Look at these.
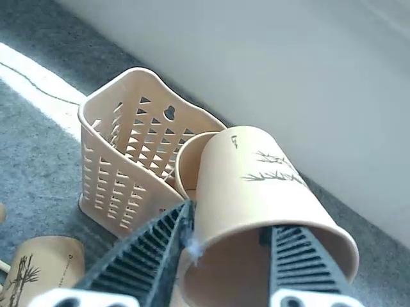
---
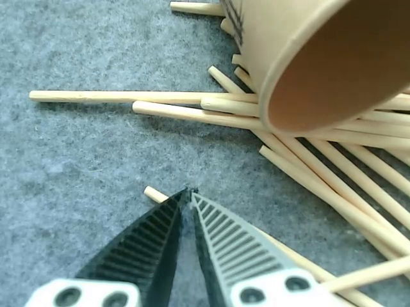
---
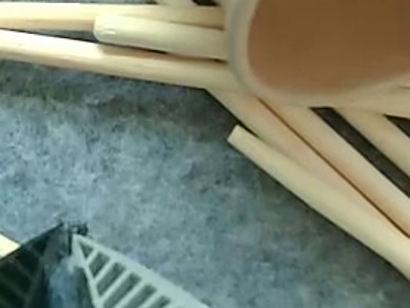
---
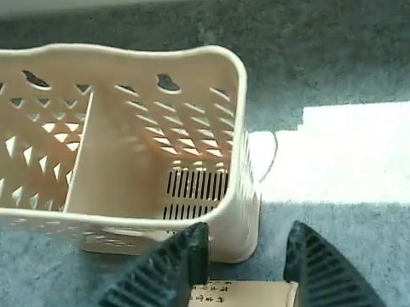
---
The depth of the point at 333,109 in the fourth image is thirty-one centimetres.
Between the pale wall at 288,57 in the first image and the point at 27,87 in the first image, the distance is thirty-two centimetres.
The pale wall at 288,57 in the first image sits thirty-five centimetres from the camera.
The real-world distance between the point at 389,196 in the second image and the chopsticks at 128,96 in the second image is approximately thirteen centimetres.
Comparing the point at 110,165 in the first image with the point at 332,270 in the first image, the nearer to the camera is the point at 332,270 in the first image.
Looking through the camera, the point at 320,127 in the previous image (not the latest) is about fourteen centimetres away.
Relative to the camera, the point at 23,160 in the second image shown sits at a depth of fifteen centimetres.
